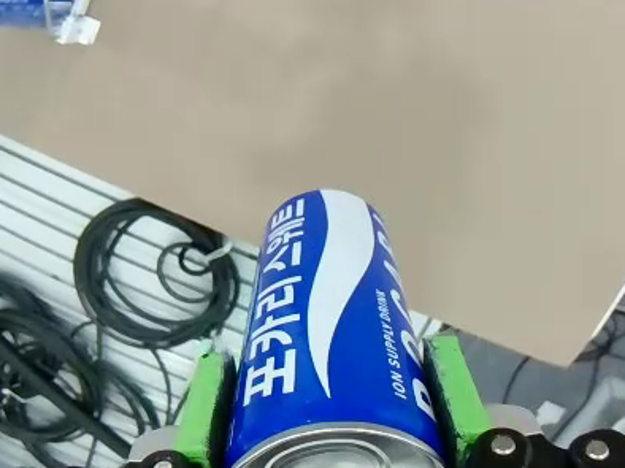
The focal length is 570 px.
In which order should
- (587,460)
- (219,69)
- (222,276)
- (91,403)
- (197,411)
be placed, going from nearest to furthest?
(587,460) < (197,411) < (219,69) < (222,276) < (91,403)

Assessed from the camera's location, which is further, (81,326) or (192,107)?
(81,326)

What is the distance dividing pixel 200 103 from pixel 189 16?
0.06 m

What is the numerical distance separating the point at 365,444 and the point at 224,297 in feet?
1.68

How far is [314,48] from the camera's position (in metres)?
0.39

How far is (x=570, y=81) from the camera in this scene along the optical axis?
393 millimetres

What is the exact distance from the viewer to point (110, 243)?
23.44 inches

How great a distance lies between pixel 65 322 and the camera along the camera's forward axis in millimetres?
643

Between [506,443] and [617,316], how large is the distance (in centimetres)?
162.1

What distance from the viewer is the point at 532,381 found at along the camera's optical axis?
1.53m

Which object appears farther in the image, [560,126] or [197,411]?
[560,126]

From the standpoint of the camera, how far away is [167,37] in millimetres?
391

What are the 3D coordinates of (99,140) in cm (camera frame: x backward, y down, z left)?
(-42.0, -7.0, 16.5)

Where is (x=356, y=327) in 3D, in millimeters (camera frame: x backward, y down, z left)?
(-130, 21, -10)

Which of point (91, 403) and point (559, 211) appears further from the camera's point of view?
point (91, 403)

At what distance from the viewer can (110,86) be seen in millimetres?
405

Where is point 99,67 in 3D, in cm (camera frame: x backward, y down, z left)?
(-40.0, -12.2, 16.1)

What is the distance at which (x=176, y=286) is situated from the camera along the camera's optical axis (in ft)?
2.01

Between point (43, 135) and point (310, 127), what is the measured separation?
8.36 inches

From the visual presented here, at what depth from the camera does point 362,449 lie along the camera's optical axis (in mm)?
105

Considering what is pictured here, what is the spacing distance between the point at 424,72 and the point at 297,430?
0.34 m

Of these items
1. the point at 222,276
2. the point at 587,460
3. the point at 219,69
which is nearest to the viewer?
the point at 587,460

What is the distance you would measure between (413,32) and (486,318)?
0.24 metres
